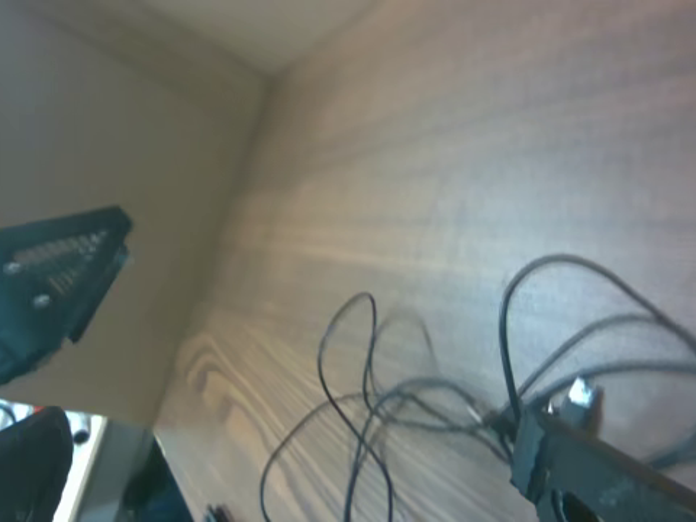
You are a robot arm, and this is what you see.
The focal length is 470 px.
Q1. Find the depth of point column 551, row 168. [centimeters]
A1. 37.0 centimeters.

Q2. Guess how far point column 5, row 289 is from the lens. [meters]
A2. 0.204 meters.

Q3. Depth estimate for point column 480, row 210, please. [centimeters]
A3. 41.4 centimeters.

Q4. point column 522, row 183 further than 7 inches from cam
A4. Yes.

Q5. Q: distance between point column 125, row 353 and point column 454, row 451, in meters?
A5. 0.746 meters.

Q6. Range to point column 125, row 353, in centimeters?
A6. 89.1 centimeters.

